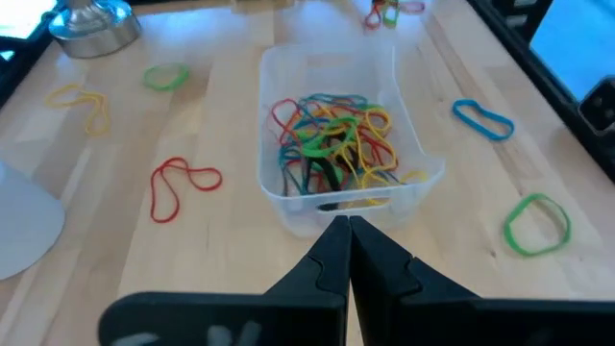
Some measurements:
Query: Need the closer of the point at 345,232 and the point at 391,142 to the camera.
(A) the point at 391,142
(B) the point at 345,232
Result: (B) the point at 345,232
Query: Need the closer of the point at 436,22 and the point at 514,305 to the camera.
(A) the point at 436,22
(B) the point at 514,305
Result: (B) the point at 514,305
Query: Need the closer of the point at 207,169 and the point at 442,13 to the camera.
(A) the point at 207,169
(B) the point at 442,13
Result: (A) the point at 207,169
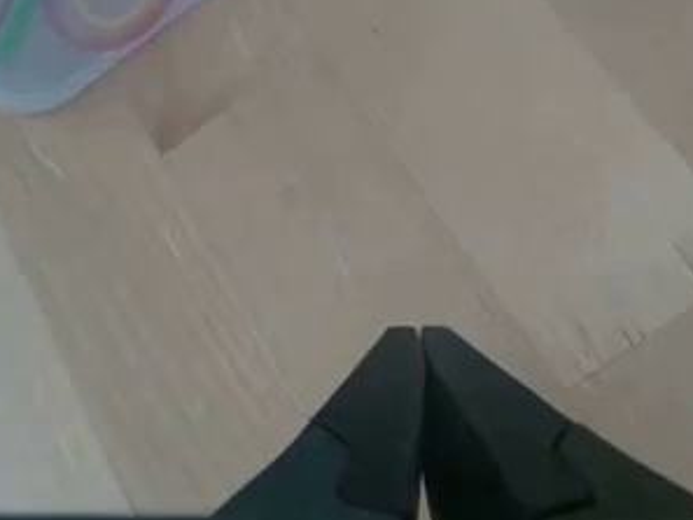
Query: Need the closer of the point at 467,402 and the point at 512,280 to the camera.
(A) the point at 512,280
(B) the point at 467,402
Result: (B) the point at 467,402
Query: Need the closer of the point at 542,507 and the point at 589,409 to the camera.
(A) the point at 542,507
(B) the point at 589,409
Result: (A) the point at 542,507
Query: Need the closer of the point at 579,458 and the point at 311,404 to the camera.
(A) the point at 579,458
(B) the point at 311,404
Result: (A) the point at 579,458
